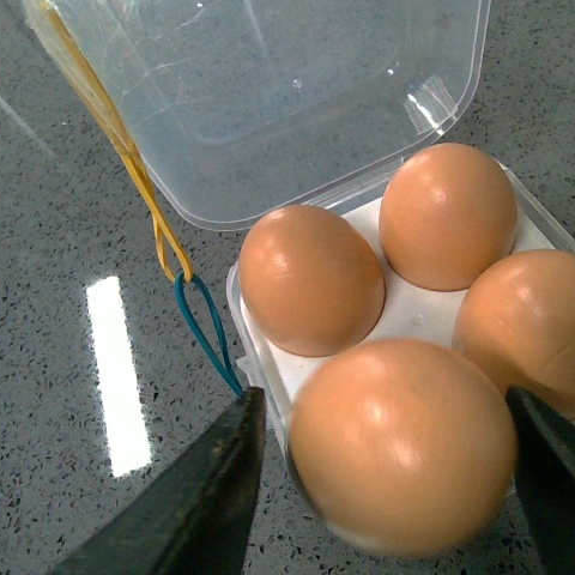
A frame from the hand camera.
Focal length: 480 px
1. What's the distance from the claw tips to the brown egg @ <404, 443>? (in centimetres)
Around 2.5 cm.
